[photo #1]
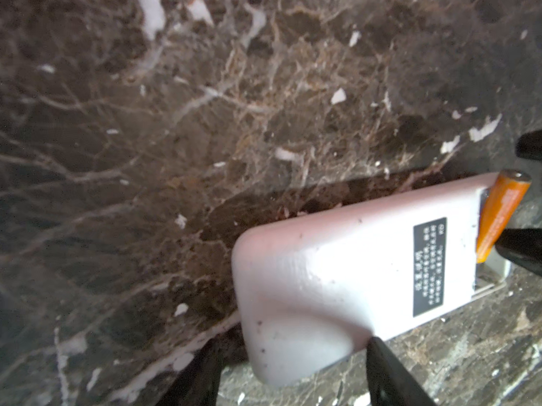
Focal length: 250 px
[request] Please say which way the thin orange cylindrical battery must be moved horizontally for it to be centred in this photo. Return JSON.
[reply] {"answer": "left"}
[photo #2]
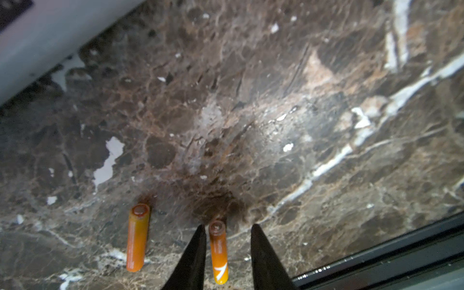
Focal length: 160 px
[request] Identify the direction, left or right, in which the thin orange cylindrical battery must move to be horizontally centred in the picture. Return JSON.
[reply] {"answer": "right"}
